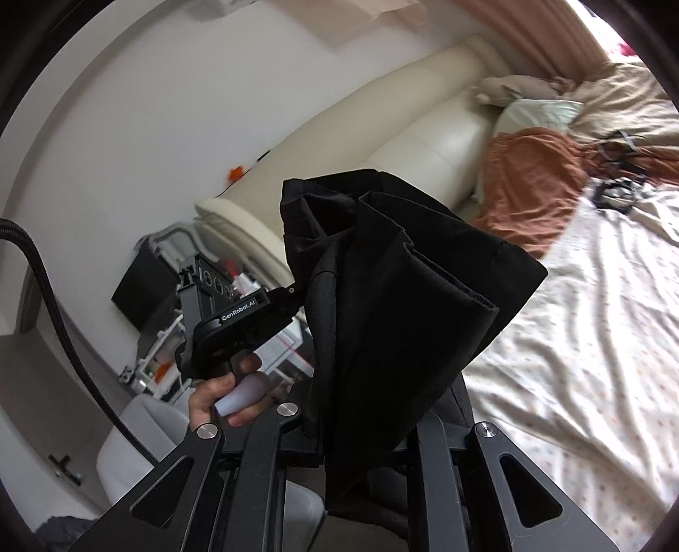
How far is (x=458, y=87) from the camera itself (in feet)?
3.07

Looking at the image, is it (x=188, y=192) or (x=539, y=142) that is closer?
(x=539, y=142)

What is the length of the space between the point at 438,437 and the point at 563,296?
523 mm

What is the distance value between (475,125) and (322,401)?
4.410 ft

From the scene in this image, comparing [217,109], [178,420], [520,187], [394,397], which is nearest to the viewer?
[394,397]

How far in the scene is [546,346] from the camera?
1.128 feet

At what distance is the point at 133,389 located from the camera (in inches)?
35.24

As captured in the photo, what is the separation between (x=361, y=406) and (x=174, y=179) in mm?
1176

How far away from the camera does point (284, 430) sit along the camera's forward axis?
68 mm

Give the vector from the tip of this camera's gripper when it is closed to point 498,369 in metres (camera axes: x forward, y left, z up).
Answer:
(0.266, -0.279, -0.102)

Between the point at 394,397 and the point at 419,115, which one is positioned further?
the point at 419,115

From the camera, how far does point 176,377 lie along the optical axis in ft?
2.82

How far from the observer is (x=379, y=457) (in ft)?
0.22

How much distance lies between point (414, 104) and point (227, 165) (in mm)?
865

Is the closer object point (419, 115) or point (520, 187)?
point (520, 187)

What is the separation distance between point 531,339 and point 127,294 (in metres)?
1.39

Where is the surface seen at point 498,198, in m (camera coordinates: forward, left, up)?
(0.750, -0.539, 0.326)

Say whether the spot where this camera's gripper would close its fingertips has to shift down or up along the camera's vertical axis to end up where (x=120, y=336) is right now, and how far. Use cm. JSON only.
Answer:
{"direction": "down", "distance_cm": 17.6}

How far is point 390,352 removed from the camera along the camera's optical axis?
65 millimetres

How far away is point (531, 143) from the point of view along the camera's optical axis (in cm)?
62.9

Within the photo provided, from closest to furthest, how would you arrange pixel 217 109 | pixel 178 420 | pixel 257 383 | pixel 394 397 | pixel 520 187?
pixel 394 397 < pixel 257 383 < pixel 178 420 < pixel 520 187 < pixel 217 109

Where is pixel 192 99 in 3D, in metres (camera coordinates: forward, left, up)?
(0.737, 0.638, 0.811)

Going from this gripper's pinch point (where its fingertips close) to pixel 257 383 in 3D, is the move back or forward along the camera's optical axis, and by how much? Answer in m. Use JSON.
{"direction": "forward", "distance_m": 0.120}

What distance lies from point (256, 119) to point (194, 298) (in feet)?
3.40

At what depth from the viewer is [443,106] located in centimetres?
94.6

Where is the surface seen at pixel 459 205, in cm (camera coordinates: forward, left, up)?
(100.3, -50.1, 37.3)

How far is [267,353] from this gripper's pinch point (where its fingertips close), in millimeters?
673
